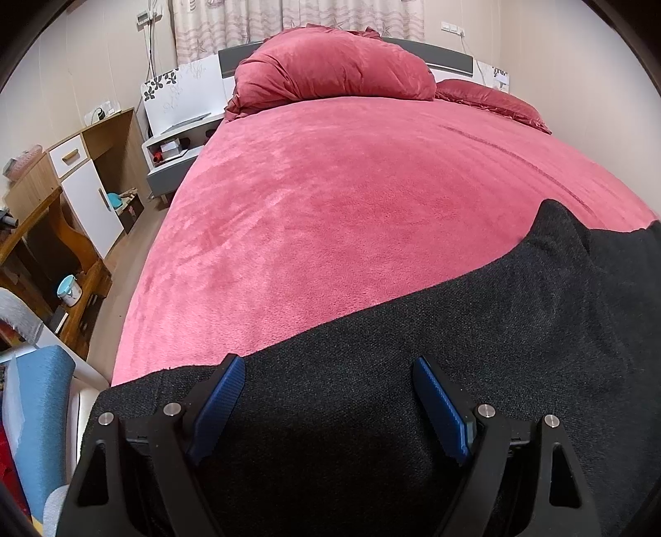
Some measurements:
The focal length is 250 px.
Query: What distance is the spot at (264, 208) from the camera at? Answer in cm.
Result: 22.0
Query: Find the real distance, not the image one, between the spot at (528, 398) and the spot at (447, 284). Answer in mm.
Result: 78
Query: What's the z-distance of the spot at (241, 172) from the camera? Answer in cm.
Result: 29.4
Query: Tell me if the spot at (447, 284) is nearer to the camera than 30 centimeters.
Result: yes
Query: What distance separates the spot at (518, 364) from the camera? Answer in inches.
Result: 3.8
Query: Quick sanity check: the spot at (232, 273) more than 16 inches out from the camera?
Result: no
